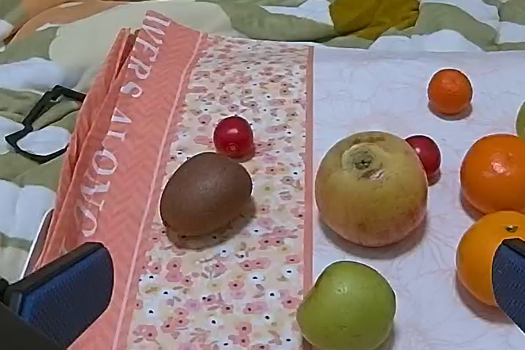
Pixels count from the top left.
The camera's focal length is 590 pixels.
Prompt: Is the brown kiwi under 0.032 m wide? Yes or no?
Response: No.

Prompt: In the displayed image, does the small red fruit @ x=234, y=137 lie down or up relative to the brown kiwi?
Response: Up.

